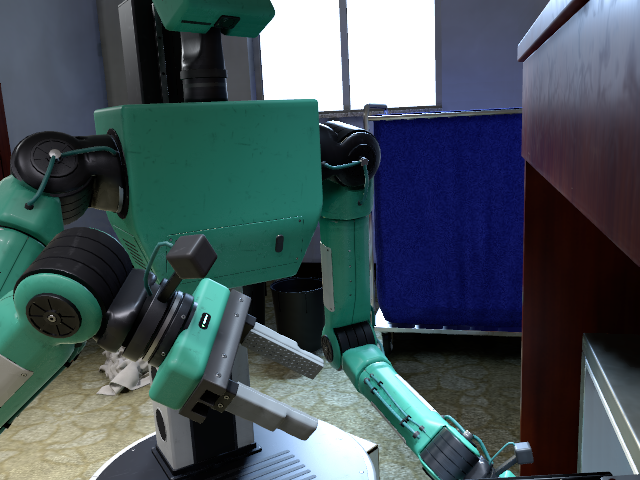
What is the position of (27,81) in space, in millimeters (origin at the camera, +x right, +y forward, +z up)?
(-1499, 3083, 812)

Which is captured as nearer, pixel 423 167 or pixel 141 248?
pixel 141 248

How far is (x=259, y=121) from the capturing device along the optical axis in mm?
939

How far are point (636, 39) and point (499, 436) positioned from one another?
1.661 meters

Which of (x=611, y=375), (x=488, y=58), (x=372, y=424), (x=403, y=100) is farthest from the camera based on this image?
(x=403, y=100)

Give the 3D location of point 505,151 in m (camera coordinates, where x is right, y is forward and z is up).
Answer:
(0.655, 2.124, 0.312)

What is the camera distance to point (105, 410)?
207.8 cm

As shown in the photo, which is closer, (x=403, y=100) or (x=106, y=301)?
(x=106, y=301)

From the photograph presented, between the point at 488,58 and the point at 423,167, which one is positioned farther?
the point at 488,58

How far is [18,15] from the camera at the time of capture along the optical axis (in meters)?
3.021

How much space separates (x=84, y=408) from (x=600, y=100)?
2.087 metres

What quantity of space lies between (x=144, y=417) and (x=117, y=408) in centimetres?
13.8

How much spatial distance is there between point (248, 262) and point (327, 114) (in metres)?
2.552

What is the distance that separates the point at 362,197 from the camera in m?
1.103

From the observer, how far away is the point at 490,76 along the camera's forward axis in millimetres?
3195

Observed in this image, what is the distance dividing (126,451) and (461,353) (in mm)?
1488

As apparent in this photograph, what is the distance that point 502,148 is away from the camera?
2125 millimetres

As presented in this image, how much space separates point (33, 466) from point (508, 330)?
5.403ft

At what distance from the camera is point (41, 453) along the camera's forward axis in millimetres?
1822

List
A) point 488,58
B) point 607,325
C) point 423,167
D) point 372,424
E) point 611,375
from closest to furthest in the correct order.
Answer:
point 611,375 < point 607,325 < point 372,424 < point 423,167 < point 488,58

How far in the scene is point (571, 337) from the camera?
1.084 meters

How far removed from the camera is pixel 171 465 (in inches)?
47.03

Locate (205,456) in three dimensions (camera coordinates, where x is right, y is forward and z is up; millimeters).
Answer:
(-231, 1212, -436)
